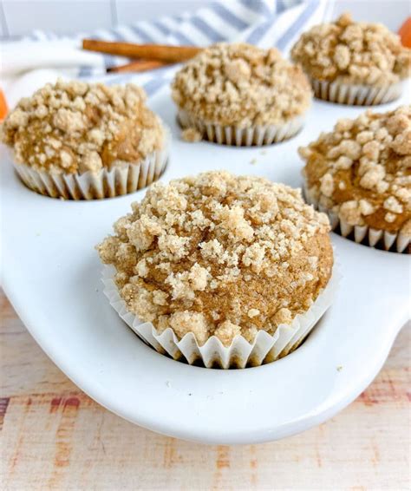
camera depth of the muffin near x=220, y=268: 26.5 cm
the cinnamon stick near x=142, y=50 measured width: 0.8 cm
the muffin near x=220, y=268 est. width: 7.4 cm
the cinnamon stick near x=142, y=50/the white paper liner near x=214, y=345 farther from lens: The cinnamon stick
